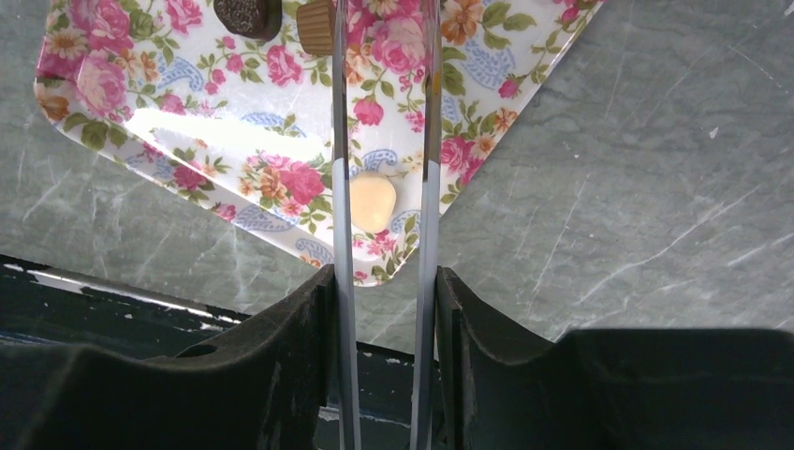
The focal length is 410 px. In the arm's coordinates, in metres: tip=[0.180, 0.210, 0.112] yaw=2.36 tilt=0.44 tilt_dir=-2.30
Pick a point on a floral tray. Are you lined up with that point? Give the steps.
Floral tray: pixel (197, 102)
Where the gripper would land: (398, 193)
Gap right in the image ≈ -0.108 m
Gap up in the image ≈ 0.048 m
Image right, in the arm's axes = (cos(yaw), sin(yaw)) = (cos(2.36), sin(2.36)) = (-0.710, 0.704)
Image up, in the arm's axes = (-sin(yaw), cos(yaw)) = (-0.704, -0.710)
Move = gap right × image right + gap up × image up = -0.108 × (-0.710, 0.704) + 0.048 × (-0.704, -0.710) = (0.043, -0.110) m
New position = tip + move = (0.180, 0.210) + (0.043, -0.110) = (0.223, 0.100) m
Length of the move = √(0.043² + (-0.110)²) = 0.118 m
Lined up (within 0.02 m)? 0.118 ≥ 0.02, so no
